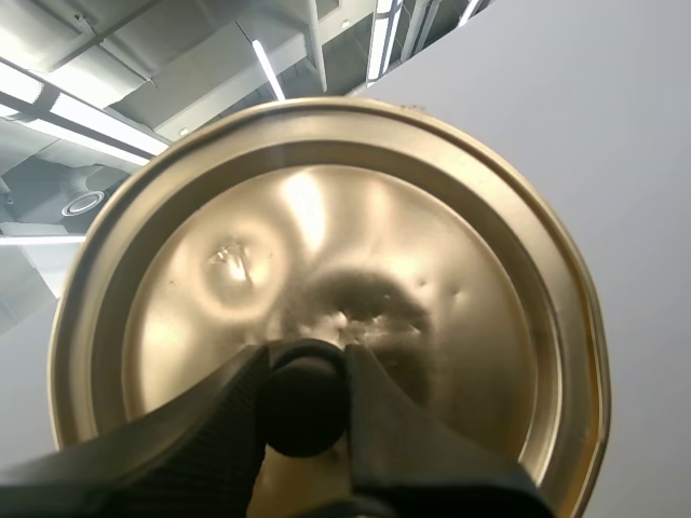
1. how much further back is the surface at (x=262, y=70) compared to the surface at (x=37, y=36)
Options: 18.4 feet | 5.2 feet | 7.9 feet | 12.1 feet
5.2 feet
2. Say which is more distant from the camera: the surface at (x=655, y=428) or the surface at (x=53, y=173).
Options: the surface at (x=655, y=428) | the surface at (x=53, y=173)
the surface at (x=53, y=173)
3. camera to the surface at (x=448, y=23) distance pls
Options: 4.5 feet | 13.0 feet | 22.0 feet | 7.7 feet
13.0 feet
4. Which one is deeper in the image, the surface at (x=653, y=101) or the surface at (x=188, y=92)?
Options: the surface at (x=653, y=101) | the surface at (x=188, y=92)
the surface at (x=188, y=92)
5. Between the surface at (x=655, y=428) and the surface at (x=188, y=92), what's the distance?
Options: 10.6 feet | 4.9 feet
10.6 feet
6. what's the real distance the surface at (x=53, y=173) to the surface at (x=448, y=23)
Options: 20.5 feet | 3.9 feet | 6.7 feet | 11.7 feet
11.7 feet
